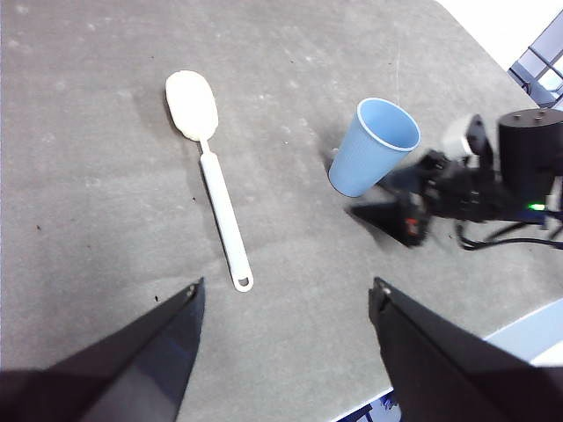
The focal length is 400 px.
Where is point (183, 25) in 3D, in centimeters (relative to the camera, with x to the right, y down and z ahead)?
(-15.7, -28.0, 60.4)

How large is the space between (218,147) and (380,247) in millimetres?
235

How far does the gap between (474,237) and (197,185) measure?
0.388 metres

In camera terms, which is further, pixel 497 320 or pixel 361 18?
pixel 361 18

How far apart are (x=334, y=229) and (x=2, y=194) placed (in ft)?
1.112

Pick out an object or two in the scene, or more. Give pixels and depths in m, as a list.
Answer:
- cup brush (212,176): 0.437 m

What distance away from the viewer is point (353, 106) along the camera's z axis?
643 mm

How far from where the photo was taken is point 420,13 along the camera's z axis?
965mm

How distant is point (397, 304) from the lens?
0.109 meters

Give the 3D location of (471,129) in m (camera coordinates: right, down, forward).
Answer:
(0.180, -0.081, 0.395)

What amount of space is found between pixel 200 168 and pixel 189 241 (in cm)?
9.9

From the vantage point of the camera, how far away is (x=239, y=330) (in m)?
0.370

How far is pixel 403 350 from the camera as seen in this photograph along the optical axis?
0.106m

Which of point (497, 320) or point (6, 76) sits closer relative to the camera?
point (6, 76)

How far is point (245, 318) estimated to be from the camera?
378 mm

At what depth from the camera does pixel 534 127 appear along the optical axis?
345 millimetres

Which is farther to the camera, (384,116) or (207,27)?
(207,27)

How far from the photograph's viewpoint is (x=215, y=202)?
16.68 inches
